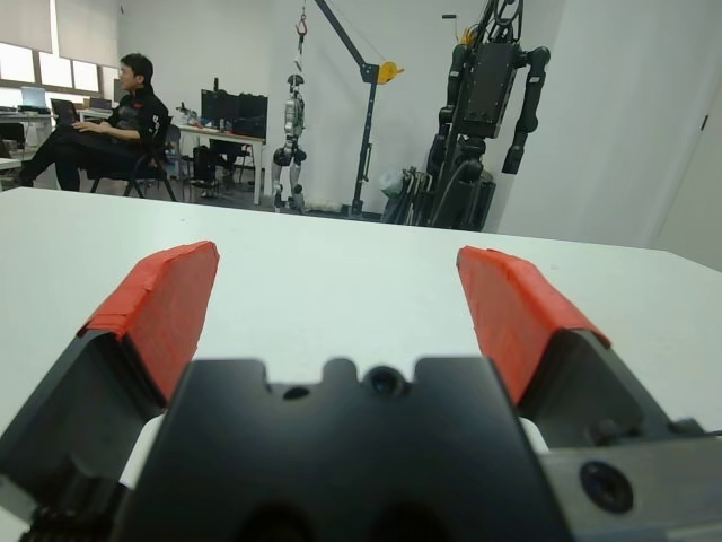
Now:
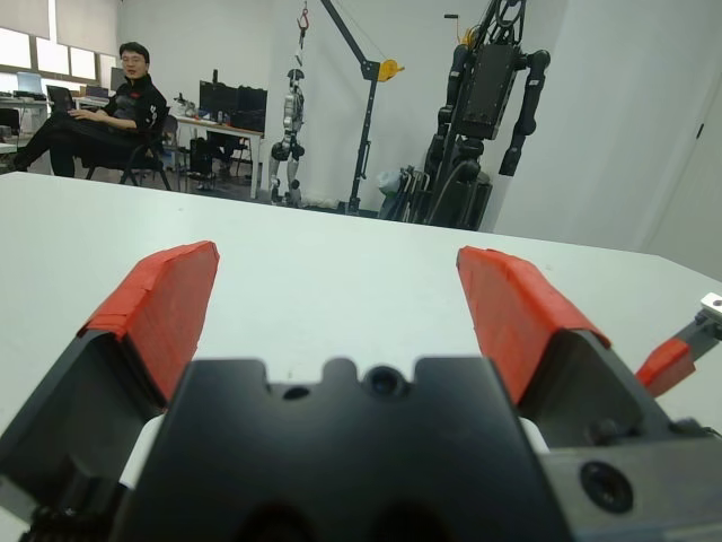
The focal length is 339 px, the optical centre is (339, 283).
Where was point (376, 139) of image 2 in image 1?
[377, 141]
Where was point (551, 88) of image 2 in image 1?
[552, 85]
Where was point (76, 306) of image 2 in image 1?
[82, 317]
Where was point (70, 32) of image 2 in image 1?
[72, 45]
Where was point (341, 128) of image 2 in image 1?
[342, 131]
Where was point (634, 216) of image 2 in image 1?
[640, 210]
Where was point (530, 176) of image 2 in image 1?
[534, 174]
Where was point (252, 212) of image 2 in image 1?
[255, 219]
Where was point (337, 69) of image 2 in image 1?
[337, 73]
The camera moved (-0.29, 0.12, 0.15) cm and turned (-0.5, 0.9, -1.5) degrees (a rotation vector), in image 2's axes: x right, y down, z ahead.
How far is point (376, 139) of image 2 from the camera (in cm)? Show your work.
In image 1: (377, 141)
Lens distortion: small
Without the rotation = (377, 141) rotated by (0.5, -0.9, 1.5) degrees = (375, 139)
Disparity in x = 375 − 376 = -1 px, too small to triangulate
Depth by eye ≈ 350.7 cm
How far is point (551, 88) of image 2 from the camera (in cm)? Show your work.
In image 1: (552, 85)
Lens distortion: small
Without the rotation = (552, 85) rotated by (0.5, -0.9, 1.5) degrees = (551, 89)
Disparity in y = 89 − 88 = 1 px, too small to triangulate
Depth by eye ≈ 263.7 cm
